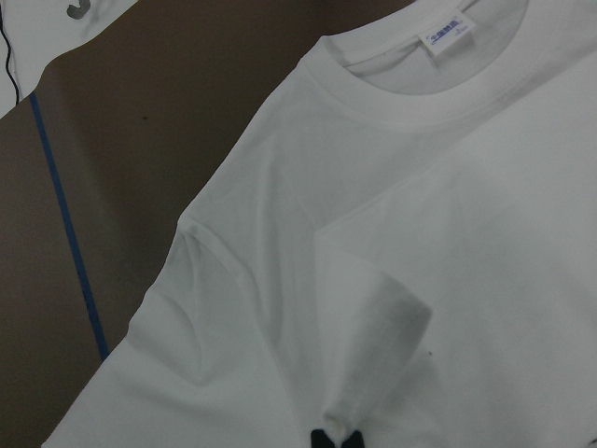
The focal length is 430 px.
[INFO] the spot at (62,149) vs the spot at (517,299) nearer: the spot at (517,299)
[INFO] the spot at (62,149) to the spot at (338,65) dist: 289 mm
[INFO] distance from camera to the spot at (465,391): 262 mm
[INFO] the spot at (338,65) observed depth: 325 mm
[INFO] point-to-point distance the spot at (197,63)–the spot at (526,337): 329 mm
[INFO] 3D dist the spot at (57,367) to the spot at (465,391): 351 mm
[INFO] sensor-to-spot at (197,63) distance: 379 mm
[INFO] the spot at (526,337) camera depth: 254 mm
